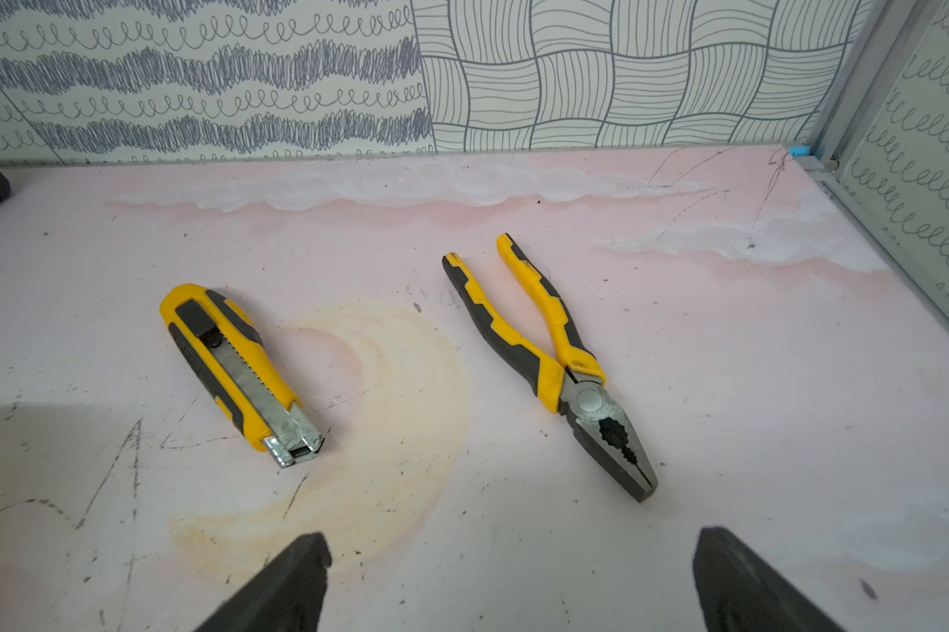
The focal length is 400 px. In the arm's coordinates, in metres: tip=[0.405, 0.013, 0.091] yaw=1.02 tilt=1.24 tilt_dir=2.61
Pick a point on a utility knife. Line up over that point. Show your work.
Utility knife: at (239, 371)
Where the gripper would land: (513, 625)
Offset right in the image ≈ -0.144 m
Offset up in the image ≈ 0.098 m
Image right, in the arm's axes = (cos(yaw), sin(yaw)) = (cos(1.02), sin(1.02)) = (0.523, 0.852)
Image up, in the arm's axes = (-sin(yaw), cos(yaw)) = (-0.852, 0.523)
Move = offset right × image right + offset up × image up = -0.144 × (0.523, 0.852) + 0.098 × (-0.852, 0.523) = (-0.159, -0.071) m
Target = tip + move = (0.405, 0.013) + (-0.159, -0.071) = (0.246, -0.058) m
Length of the move = √((-0.159)² + (-0.071)²) = 0.174 m
Lined up to begin with (within 0.02 m)? 0.174 ≥ 0.02, so no
